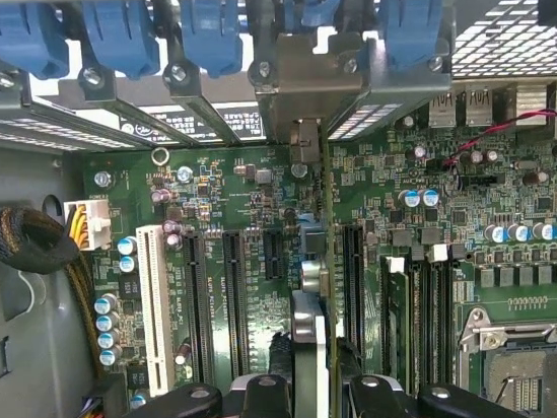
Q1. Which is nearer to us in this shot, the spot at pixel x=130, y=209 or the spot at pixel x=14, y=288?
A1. spot at pixel x=14, y=288

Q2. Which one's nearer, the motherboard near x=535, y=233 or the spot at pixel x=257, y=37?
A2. spot at pixel x=257, y=37

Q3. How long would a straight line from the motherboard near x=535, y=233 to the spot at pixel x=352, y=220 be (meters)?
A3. 0.10

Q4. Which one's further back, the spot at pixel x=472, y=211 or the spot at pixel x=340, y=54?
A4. spot at pixel x=472, y=211

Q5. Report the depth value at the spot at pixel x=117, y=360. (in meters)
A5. 0.21

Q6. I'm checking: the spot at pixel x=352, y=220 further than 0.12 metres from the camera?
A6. yes

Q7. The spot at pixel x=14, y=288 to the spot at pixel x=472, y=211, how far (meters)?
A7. 0.21

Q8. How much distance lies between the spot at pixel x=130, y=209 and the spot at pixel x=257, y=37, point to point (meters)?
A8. 0.14

